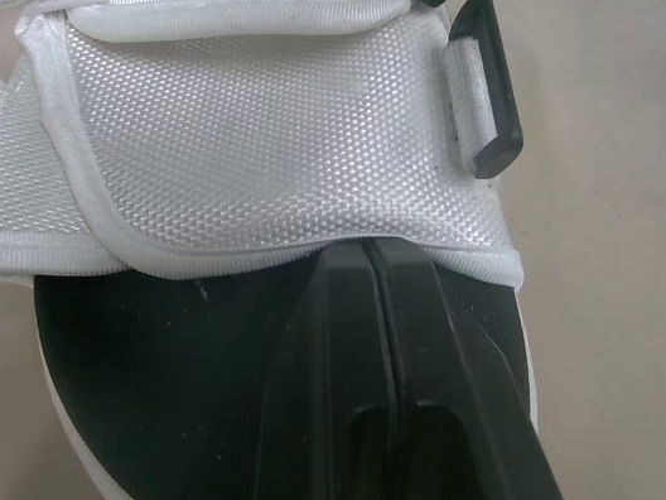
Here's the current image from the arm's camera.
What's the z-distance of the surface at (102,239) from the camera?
9.5 cm.
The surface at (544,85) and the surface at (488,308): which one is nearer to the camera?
The surface at (488,308).
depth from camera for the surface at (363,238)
8.4 cm.
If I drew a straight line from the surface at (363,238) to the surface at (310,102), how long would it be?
3.7 cm.
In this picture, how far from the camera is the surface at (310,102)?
10.4 cm.
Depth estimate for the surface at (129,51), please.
10.9 cm.
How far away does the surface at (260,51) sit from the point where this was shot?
10.9 cm.
